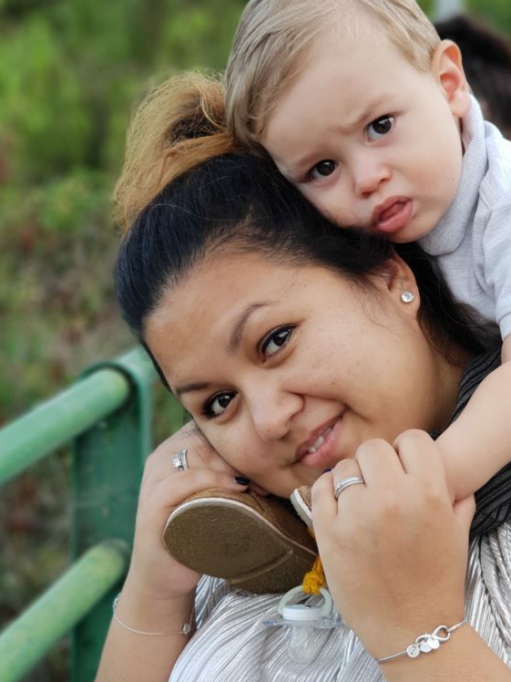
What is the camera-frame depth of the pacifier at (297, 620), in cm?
158.4
